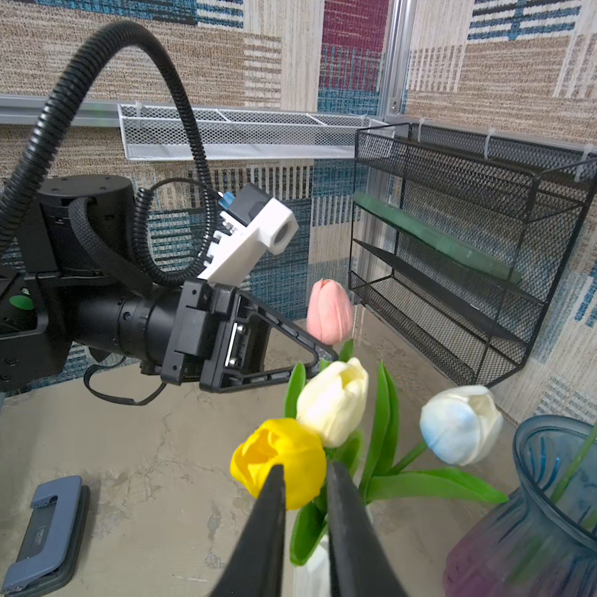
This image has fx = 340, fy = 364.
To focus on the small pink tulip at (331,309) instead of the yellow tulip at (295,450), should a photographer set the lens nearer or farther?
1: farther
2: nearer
1
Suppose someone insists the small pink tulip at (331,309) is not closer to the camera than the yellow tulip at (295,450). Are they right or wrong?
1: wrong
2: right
2
